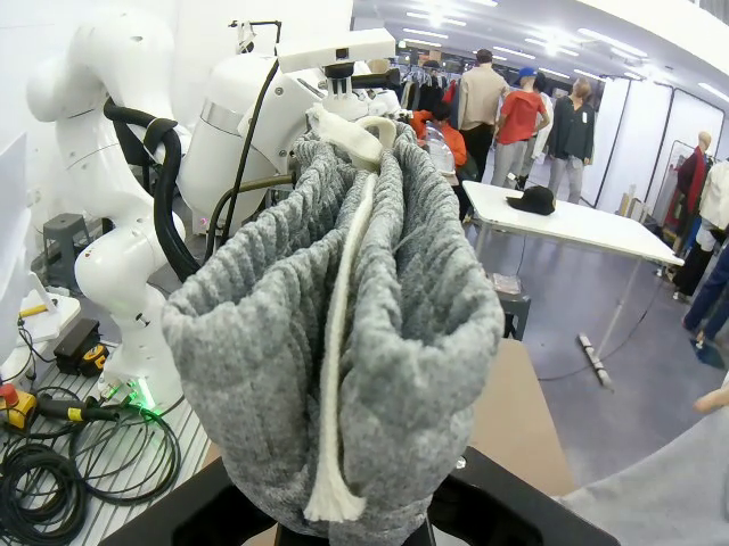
(1) Measure the straight-line distance from the surface at (653,288) to the surface at (138,307). Give it in feet.
Solution: Roughly 13.6 feet.
(2) From the surface at (599,327), how far is the surface at (599,464), in feet?
Solution: Roughly 4.3 feet.
(3) Which of the surface at (138,307) and the surface at (599,327) is the camera farther from?
Solution: The surface at (599,327).
(4) Depth to the surface at (601,168), please. Give it in feet.
Solution: Roughly 17.3 feet.
(5) Please report the distance between the lens and the surface at (588,441). Give it in feet.
Solution: Roughly 5.6 feet.
(6) The surface at (138,457) is less than 4 feet from camera, true?
Solution: Yes.
